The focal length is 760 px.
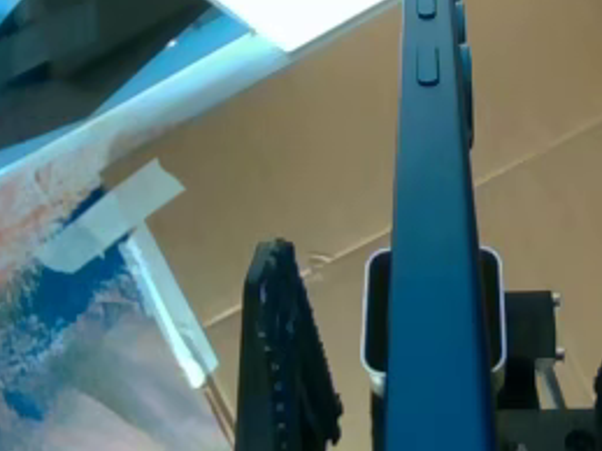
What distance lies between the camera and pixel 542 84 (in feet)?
2.495

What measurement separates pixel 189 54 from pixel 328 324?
330 millimetres

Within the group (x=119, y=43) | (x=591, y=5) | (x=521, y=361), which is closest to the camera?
(x=521, y=361)

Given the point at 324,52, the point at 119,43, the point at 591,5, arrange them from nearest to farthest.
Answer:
1. the point at 591,5
2. the point at 324,52
3. the point at 119,43

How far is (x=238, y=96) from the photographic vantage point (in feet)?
2.752

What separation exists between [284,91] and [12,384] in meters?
0.454

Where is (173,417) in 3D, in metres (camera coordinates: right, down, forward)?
(-0.136, 0.211, 0.862)

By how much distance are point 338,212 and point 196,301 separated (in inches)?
7.27

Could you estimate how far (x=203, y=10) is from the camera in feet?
2.788

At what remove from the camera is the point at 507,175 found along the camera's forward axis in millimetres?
772

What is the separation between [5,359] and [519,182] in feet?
2.000

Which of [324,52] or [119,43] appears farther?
[119,43]

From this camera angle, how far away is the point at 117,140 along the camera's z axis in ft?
2.875

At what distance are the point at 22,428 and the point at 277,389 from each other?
86.6 cm

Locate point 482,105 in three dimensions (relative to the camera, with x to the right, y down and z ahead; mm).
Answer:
(193, -127, 779)

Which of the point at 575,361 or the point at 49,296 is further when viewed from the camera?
the point at 49,296

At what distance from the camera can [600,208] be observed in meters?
0.744

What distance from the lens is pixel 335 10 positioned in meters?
0.811

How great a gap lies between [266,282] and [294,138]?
27.66 inches

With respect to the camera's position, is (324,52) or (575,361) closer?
(575,361)

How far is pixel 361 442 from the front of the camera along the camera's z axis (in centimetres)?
79.6

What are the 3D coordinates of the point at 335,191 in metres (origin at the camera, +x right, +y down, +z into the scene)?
(0.040, -0.036, 0.809)

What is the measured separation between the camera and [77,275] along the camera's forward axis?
89.0cm
